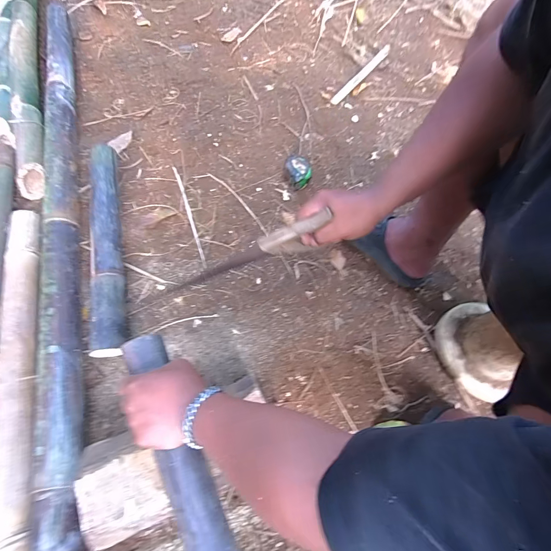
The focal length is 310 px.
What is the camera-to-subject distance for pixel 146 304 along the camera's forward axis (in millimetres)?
652

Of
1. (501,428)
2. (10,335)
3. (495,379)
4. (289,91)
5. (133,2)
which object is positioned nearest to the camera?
(501,428)

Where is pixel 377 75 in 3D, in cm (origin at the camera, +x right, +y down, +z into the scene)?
(33.2, -65.7, 107.6)

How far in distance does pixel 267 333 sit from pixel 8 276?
52.5 centimetres

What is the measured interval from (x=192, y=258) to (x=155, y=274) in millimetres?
89

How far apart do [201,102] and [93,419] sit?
90.1 centimetres

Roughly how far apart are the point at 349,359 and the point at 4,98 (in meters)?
1.129

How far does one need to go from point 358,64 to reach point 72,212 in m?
1.018

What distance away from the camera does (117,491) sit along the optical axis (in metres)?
0.410

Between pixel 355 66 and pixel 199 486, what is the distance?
125.4cm

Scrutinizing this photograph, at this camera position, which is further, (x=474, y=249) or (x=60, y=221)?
(x=474, y=249)

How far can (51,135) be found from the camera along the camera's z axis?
75.6 cm

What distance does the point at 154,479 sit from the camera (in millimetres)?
421

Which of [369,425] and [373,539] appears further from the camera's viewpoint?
[369,425]

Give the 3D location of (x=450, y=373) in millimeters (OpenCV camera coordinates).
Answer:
(334, 189, 616)

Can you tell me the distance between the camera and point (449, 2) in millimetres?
1277

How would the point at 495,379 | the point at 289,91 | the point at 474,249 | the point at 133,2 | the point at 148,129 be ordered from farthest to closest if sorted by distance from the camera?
the point at 133,2, the point at 289,91, the point at 148,129, the point at 474,249, the point at 495,379

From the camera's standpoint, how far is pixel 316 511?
203mm

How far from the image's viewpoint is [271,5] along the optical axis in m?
1.237

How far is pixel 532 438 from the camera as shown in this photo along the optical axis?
5.71 inches

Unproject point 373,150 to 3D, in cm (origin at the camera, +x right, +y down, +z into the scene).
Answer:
(27.7, -35.5, 92.2)

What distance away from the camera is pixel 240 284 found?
69.1 cm
